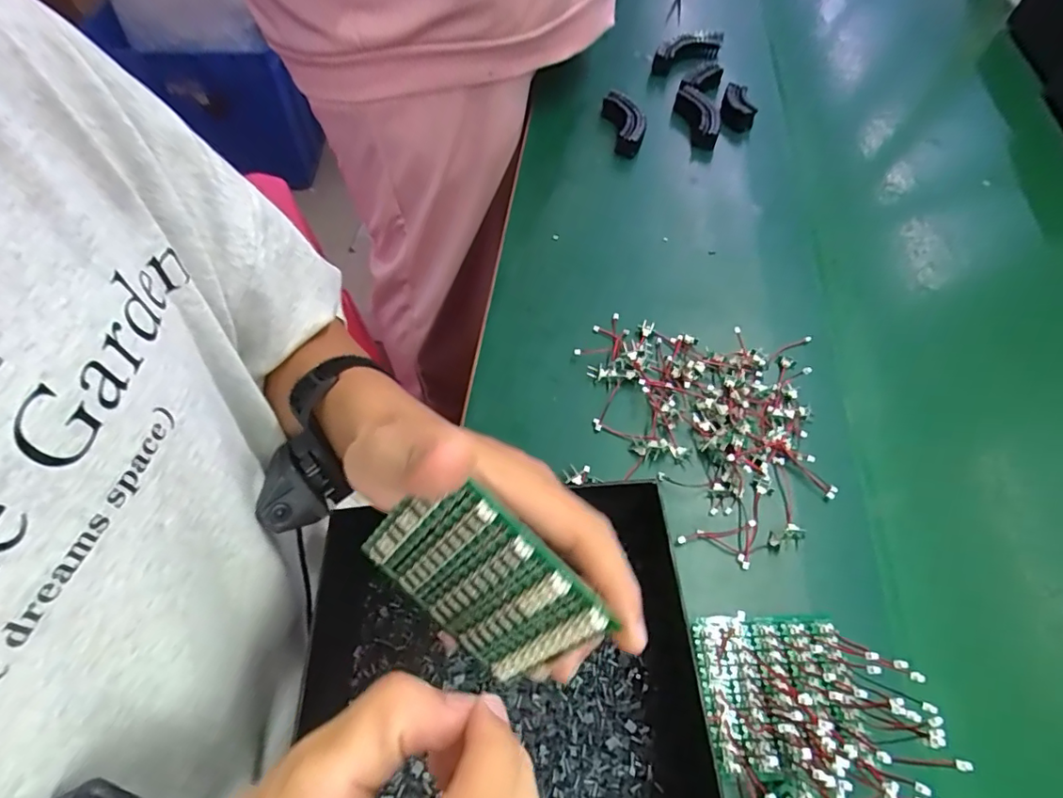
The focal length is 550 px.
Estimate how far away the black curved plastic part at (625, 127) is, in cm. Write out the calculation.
Opposite edges: (610, 91), (635, 156)
Physical span: about 7.8 cm
Span in pixels = sqrt((635 - 610)^2 + (156 - 91)^2) = 70 px
Distance from the camera = focal length * physical span / span in pixels = 550 * 7.8 / 70 = 61.3 cm
